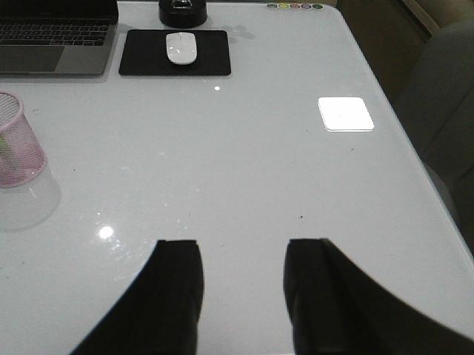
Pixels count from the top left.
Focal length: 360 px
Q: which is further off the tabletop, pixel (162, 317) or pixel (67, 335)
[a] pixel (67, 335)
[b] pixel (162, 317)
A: b
